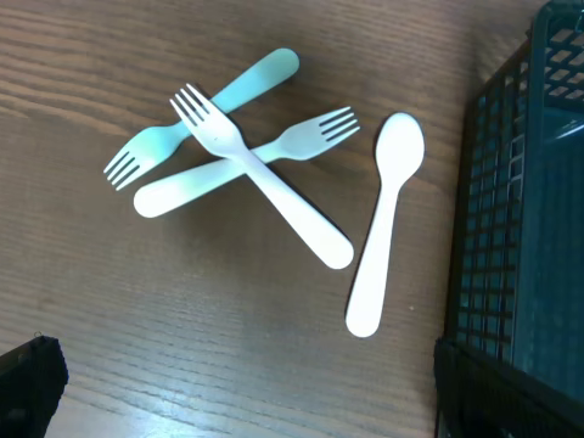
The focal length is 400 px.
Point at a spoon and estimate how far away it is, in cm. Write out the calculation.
Location: (400, 140)
Opposite edges: (366, 336), (406, 115)
Size in the image = sqrt((406 - 366)**2 + (336 - 115)**2) = 225 px
Physical size ~ 15.8 cm
Distance from the camera = focal length * physical size / size in the image = 400 * 15.8 / 225 = 28.1 cm
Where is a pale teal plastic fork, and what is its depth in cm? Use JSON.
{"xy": [153, 144], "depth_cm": 26.7}
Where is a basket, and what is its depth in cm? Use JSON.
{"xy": [543, 326], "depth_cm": 26.2}
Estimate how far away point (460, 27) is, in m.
0.30
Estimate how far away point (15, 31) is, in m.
0.29
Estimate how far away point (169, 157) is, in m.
0.27
